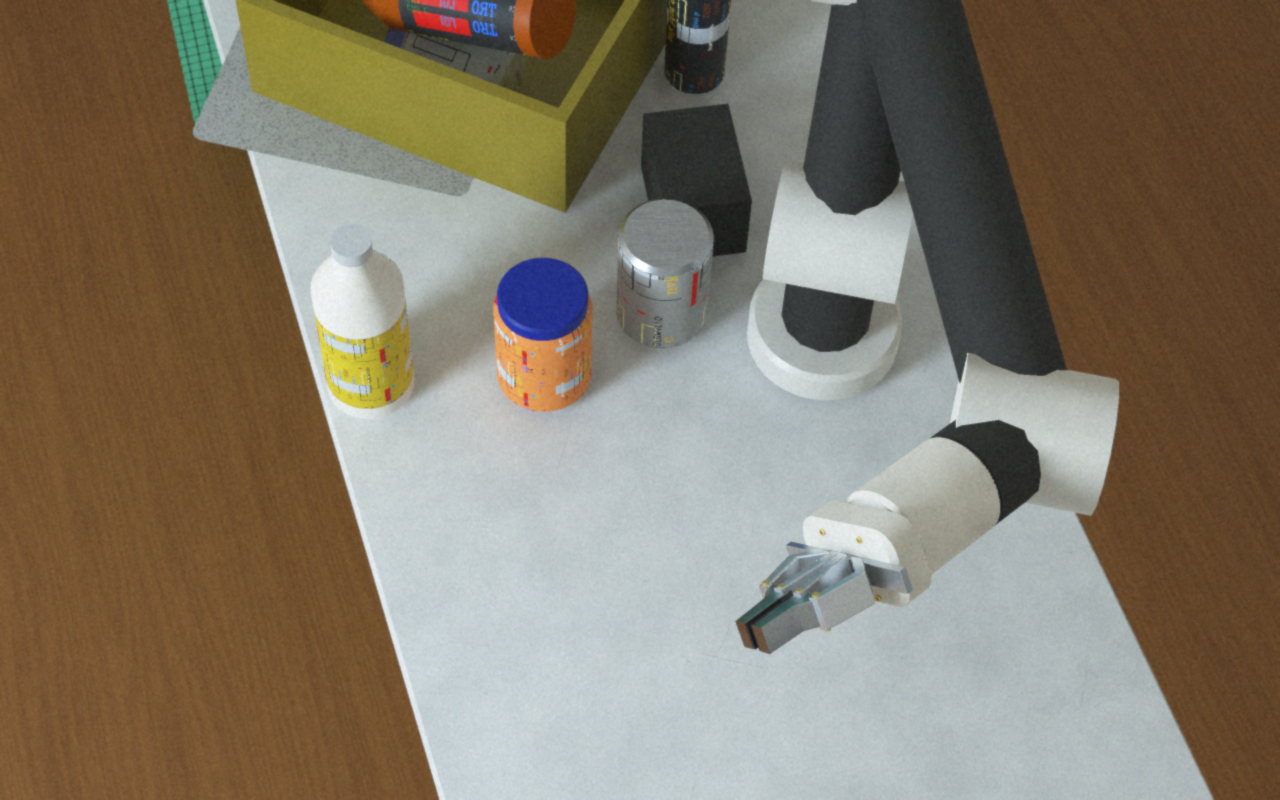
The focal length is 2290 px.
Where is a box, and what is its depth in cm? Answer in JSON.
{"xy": [699, 169], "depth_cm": 185.5}
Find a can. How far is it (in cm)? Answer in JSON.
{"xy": [663, 272], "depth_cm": 175.9}
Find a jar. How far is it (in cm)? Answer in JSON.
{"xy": [543, 334], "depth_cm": 172.0}
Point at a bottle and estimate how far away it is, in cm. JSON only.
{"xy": [362, 326], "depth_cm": 169.7}
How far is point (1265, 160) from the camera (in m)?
2.941
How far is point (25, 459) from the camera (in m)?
2.662
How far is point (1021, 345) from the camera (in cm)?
151.7
